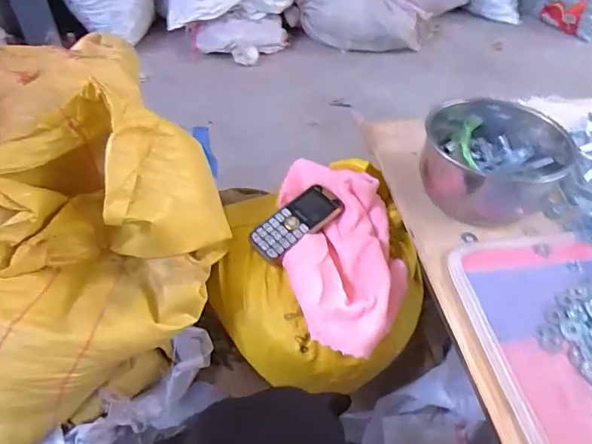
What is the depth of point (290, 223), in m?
0.572
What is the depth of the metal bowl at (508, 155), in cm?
56.0
